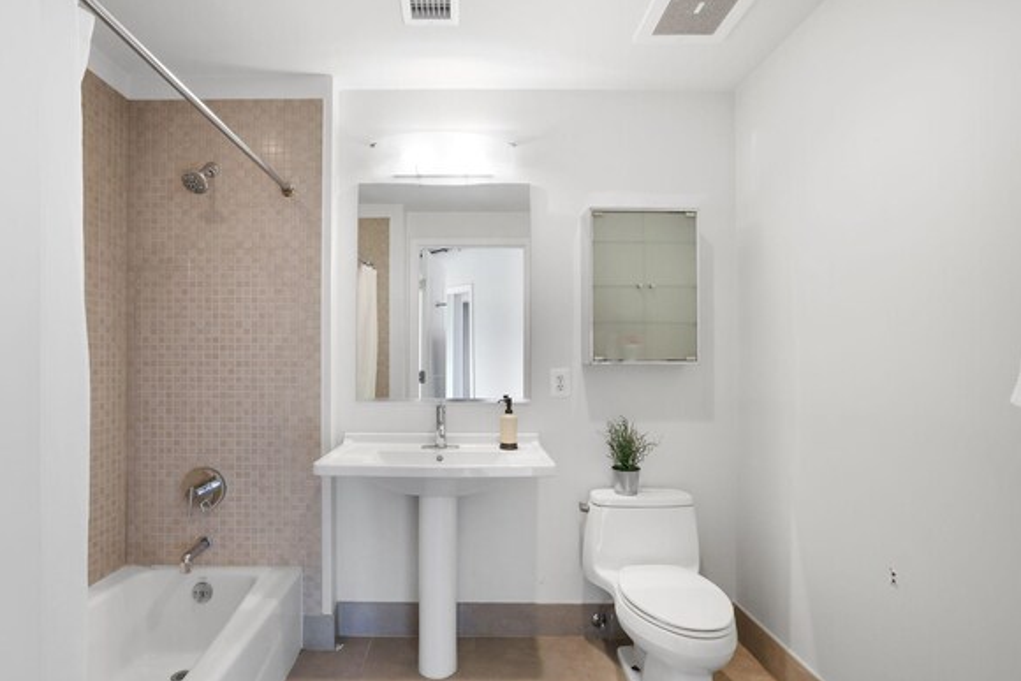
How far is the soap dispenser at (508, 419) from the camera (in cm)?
214.8
